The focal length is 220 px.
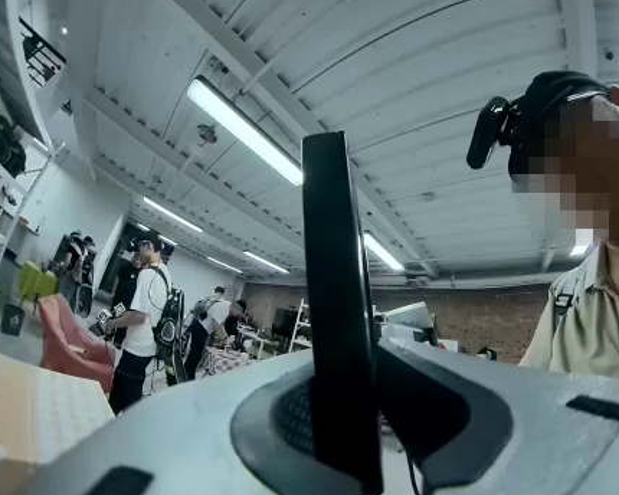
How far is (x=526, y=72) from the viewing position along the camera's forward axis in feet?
2.244

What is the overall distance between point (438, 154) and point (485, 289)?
116.28 inches

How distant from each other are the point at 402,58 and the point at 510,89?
783 mm

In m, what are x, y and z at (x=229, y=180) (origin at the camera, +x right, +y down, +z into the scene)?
(-1.187, -0.955, 3.117)

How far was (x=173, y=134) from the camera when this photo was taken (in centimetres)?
247.9

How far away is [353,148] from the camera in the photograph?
190.1 centimetres

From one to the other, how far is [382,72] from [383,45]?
194 mm

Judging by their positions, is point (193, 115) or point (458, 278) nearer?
point (193, 115)

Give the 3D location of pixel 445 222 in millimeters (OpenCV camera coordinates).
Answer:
(1737, -320, 2425)

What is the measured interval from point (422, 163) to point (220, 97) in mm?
1779

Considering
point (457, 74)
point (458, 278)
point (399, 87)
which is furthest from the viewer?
point (458, 278)

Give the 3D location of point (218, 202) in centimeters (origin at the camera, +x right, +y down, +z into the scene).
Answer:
(-165.3, -78.9, 385.9)

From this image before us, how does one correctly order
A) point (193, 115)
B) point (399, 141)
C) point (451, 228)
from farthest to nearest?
point (451, 228) > point (193, 115) > point (399, 141)

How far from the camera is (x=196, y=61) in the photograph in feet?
4.807

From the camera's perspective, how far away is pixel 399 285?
3.992 metres

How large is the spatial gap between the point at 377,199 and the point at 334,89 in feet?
4.209

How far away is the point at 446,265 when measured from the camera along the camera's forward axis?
3.345 m

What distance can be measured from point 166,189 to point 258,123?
311.1 centimetres

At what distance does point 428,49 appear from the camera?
0.900 m

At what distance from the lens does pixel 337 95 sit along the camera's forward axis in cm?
145.7

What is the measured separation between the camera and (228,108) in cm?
144.5

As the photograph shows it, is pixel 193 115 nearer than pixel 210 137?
No

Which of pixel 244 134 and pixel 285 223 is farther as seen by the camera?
pixel 285 223
